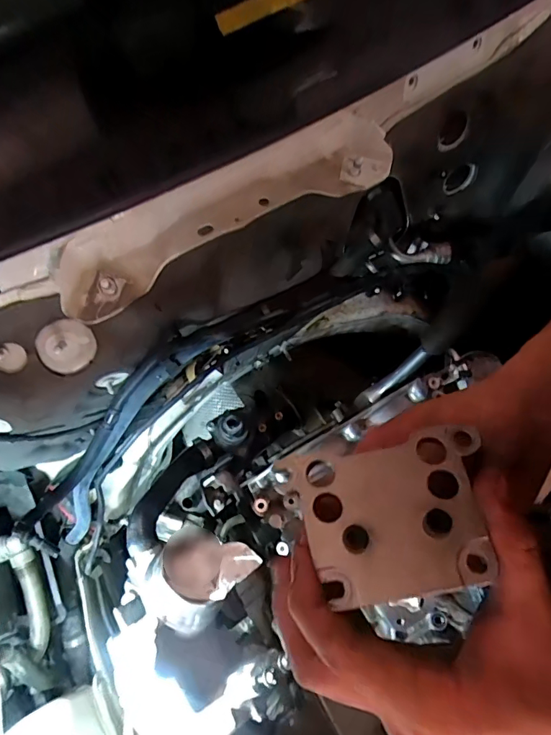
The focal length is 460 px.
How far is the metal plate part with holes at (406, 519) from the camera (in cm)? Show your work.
Endpoints: (306, 538), (478, 505)
True size ≈ 7.3 cm
Size in pixels = √((478 − 306)² + (538 − 505)²) = 175 px
Depth = focal length × true size ÷ size in pixels = 460 × 7.3 ÷ 175 = 19.2 cm
